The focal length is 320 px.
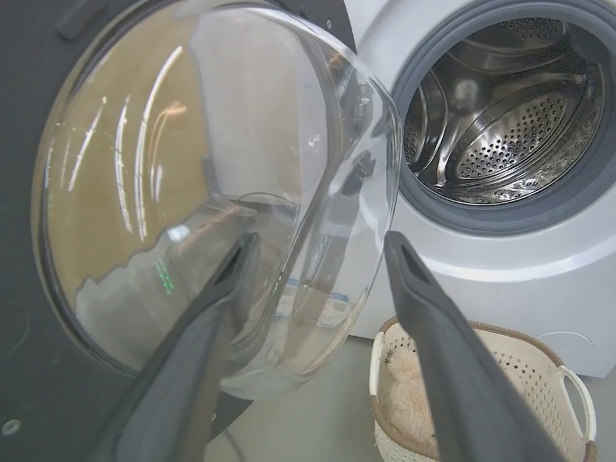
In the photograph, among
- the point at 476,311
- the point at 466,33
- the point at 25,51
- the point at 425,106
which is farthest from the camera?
the point at 425,106

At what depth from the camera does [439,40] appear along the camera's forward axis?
1.261 ft

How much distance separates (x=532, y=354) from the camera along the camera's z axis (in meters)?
0.511

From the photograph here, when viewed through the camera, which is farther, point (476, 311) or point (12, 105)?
point (476, 311)

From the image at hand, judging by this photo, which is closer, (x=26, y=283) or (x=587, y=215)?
(x=26, y=283)

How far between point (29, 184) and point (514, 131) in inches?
35.10

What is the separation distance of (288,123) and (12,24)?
0.440 ft

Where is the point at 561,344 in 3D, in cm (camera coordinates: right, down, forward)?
(47.0, 21.3, 54.6)

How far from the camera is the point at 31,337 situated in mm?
162

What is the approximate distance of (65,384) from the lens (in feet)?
0.597

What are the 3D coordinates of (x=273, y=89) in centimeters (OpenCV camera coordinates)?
(-2.2, -8.8, 19.5)

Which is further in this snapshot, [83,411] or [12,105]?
[83,411]

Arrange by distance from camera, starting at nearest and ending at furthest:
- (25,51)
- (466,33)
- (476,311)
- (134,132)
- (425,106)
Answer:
(25,51)
(134,132)
(466,33)
(476,311)
(425,106)

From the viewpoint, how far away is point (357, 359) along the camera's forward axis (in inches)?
26.86

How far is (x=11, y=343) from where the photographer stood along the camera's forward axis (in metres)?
0.155

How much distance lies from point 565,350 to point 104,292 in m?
0.726

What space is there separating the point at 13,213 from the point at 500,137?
890mm

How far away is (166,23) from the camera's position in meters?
0.168

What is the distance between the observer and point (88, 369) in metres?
0.191

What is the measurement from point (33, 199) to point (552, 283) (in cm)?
63.6

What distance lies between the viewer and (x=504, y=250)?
0.501 meters

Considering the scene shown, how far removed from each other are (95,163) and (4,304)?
7.7 centimetres

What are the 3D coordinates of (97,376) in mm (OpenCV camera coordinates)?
(-127, 88, 197)
